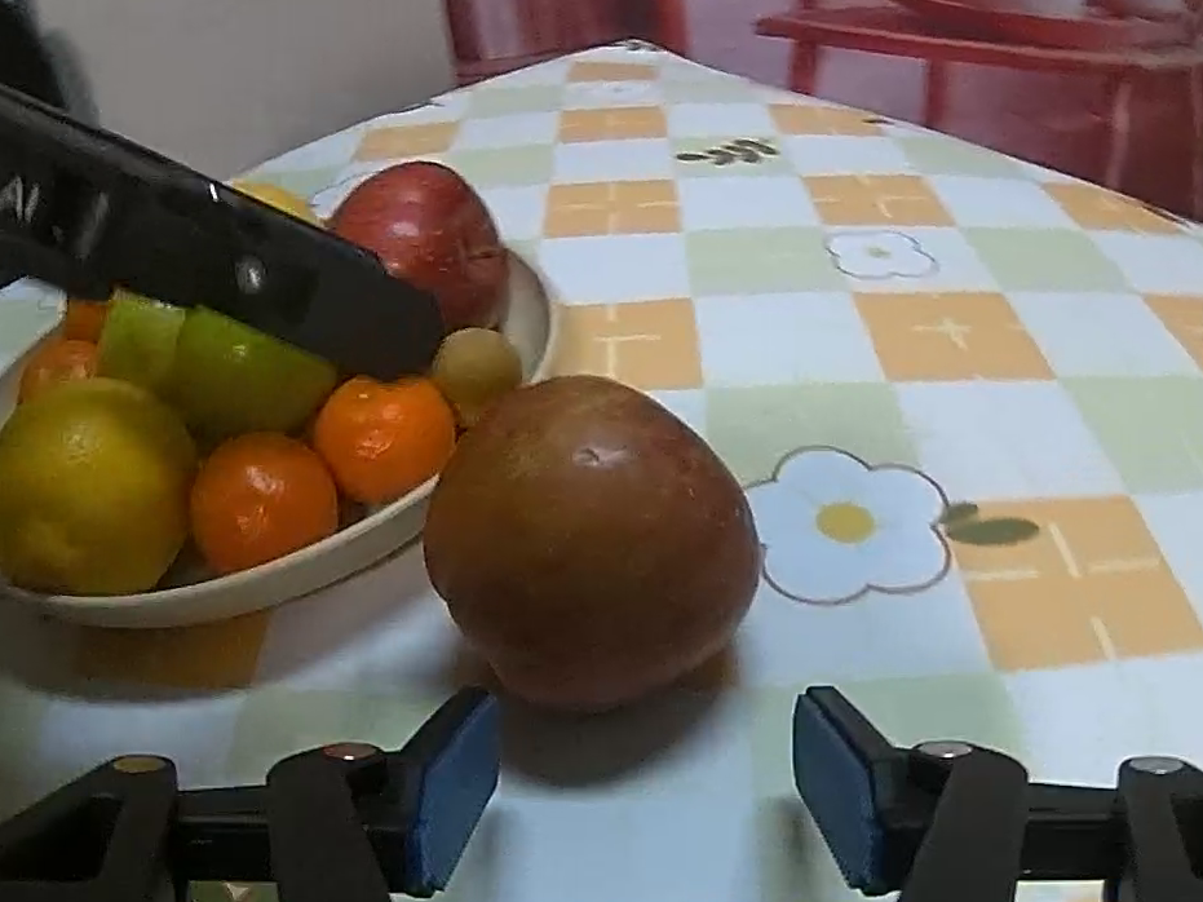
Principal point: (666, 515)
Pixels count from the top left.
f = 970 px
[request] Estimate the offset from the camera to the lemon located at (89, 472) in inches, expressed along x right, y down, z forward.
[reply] (-4.8, 0.0, 7.4)
